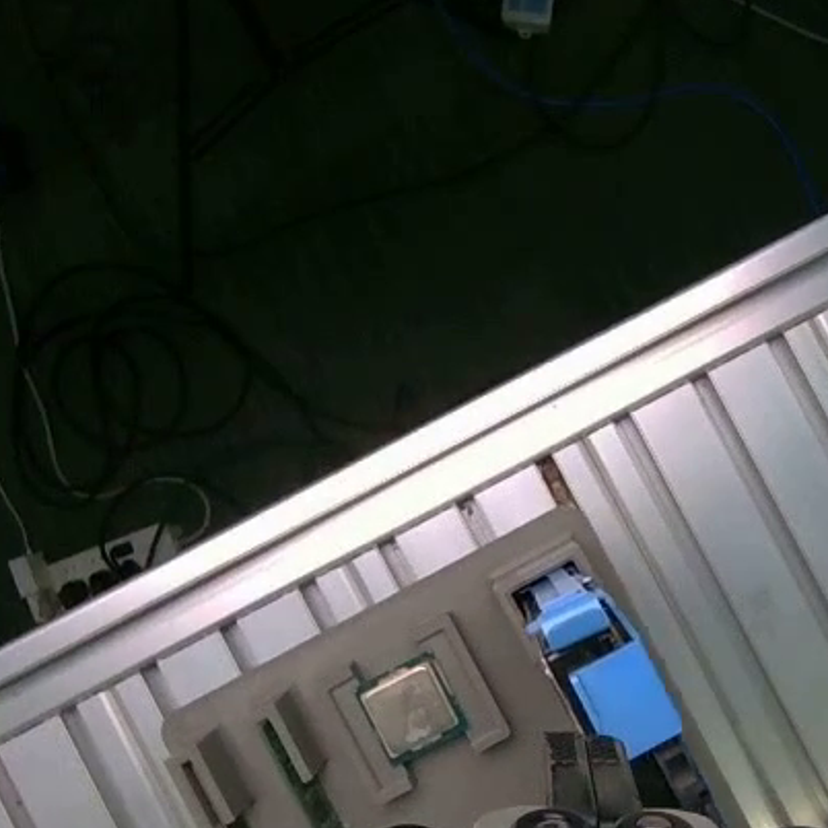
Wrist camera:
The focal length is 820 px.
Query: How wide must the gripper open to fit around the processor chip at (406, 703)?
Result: Width-wise, the processor chip at (406, 703) comes in at 3.3 centimeters.
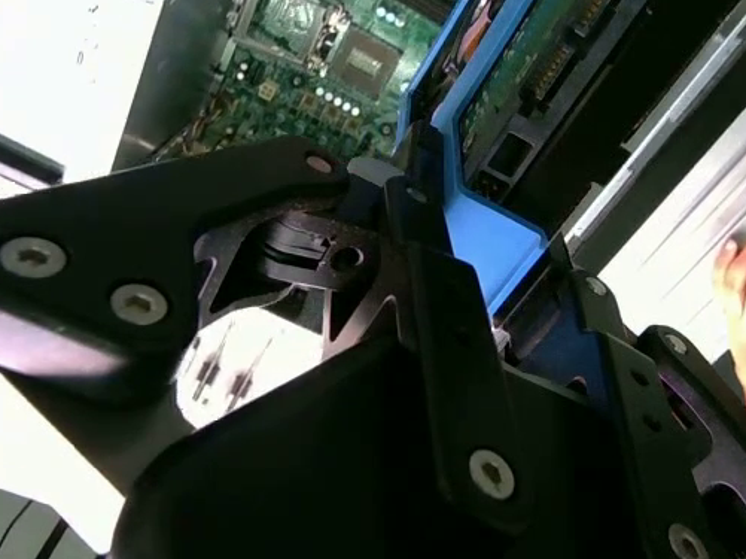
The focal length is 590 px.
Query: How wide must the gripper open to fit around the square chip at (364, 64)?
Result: Width-wise, the square chip at (364, 64) comes in at 4.2 centimeters.
